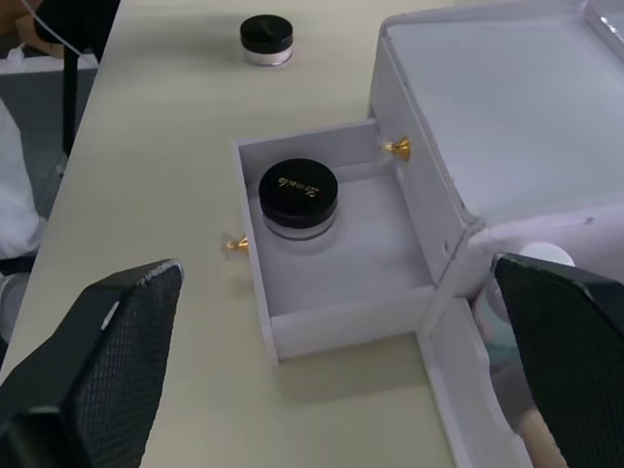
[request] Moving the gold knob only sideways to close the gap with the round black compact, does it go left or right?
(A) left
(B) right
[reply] (A)
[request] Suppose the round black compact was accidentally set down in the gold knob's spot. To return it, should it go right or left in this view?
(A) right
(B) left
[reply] (B)
